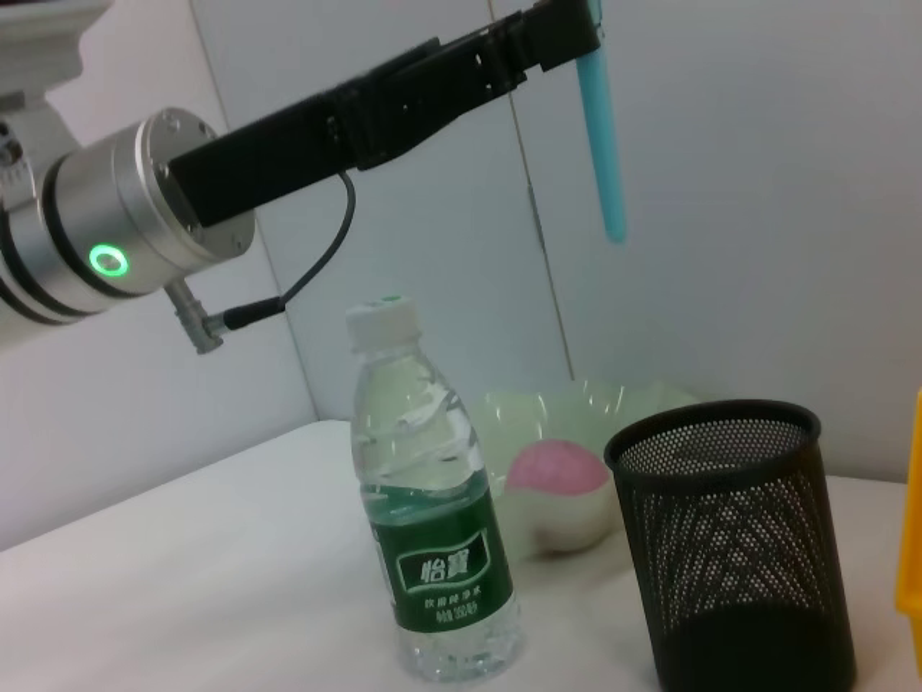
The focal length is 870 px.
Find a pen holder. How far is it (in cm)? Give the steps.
Location: (722, 482)
Edge pixels: (636, 568), (833, 538)
Apparent span = sqrt((833 - 636)^2 + (568 - 538)^2) = 199 px
Real span: about 7.3 cm
Depth = focal length * real span / apparent span = 870 * 7.3 / 199 = 31.9 cm
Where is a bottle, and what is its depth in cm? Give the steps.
Location: (421, 475)
Edge pixels: (365, 504), (485, 474)
Apparent span = sqrt((485 - 365)^2 + (504 - 474)^2) = 124 px
Real span: about 5.6 cm
Depth = focal length * real span / apparent span = 870 * 5.6 / 124 = 39.3 cm
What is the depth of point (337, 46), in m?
0.753
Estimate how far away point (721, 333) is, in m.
0.567
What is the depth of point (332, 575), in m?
0.558
